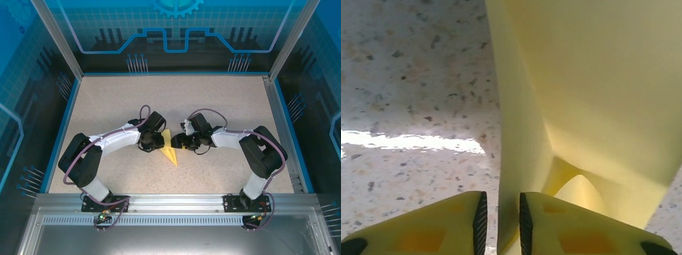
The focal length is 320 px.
From the tips of the fingers, how far forward along the approach axis is the paper plane at pixel <605, 58> in cm? Format: JSON Answer: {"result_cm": 5.4}
I'm aiming for the paper plane at pixel <605, 58>: left or right from here? Format: JSON Answer: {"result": "right"}
Which direction, up or down in its own view, must the hand go to point right at the paper plane at pixel <605, 58>? Format: JSON Answer: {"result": "up"}
